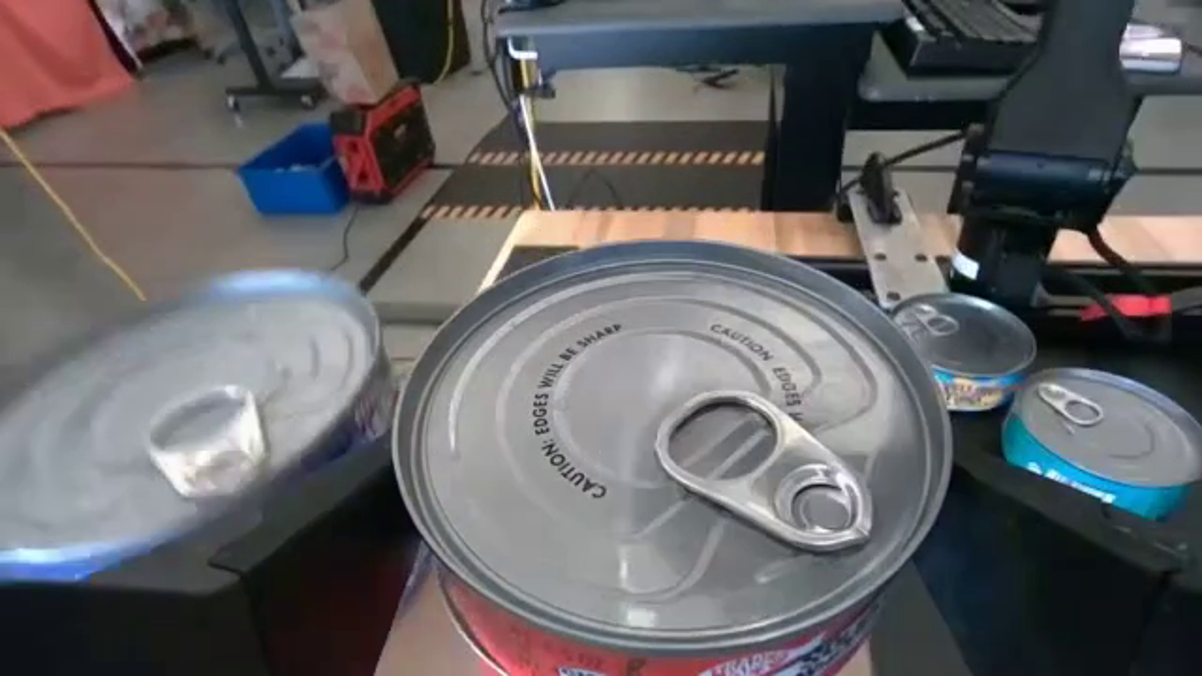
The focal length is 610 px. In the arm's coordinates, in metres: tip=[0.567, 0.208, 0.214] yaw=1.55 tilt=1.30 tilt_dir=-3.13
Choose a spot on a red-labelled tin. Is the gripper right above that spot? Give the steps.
Red-labelled tin: at (669, 451)
Going straight down, the gripper lands at: (662, 449)
Offset right in the image ≈ 0.000 m
Offset up in the image ≈ -0.015 m
Image right, in the arm's axes = (cos(yaw), sin(yaw)) = (cos(1.55), sin(1.55)) = (0.021, 1.000)
Image up, in the arm's axes = (-sin(yaw), cos(yaw)) = (-1.000, 0.021)
Move = offset right · image right + offset up · image up = 0.000 · (0.021, 1.000) + (-0.015) · (-1.000, 0.021) = (0.015, 0.000) m
Goal = tip + move = (0.567, 0.208) + (0.015, 0.000) = (0.582, 0.208) m
Length of the move = √(0.015² + 0.000²) = 0.015 m
Lined up (within 0.02 m)? 0.015 < 0.02, so yes
